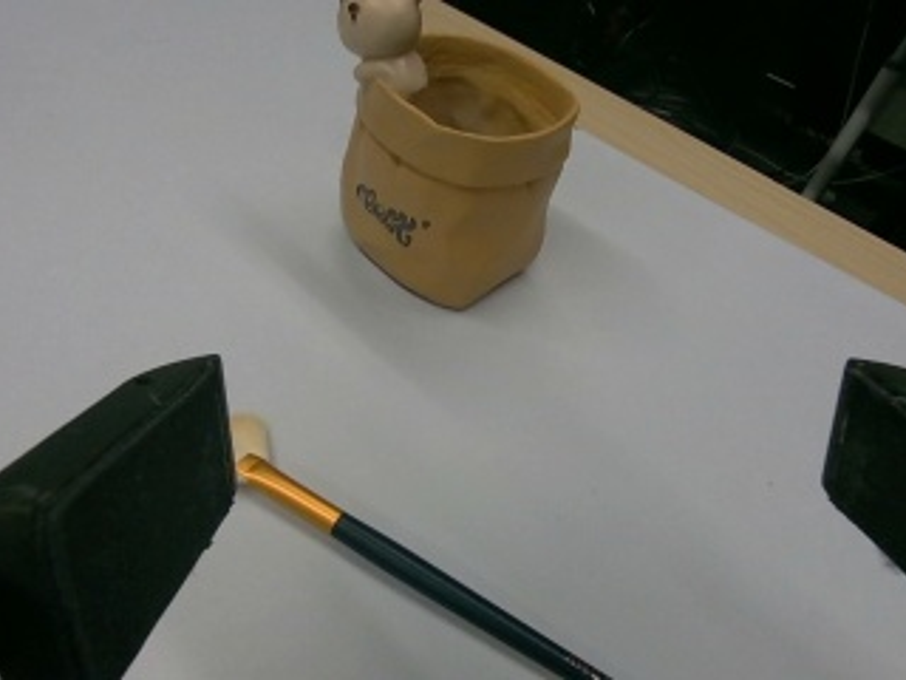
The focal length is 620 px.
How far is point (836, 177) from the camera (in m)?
1.484
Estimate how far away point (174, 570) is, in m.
0.068
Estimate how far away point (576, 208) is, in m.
0.303
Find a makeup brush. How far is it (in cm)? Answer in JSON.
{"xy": [386, 553], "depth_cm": 16.8}
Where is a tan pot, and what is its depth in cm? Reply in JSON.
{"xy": [457, 148], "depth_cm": 19.1}
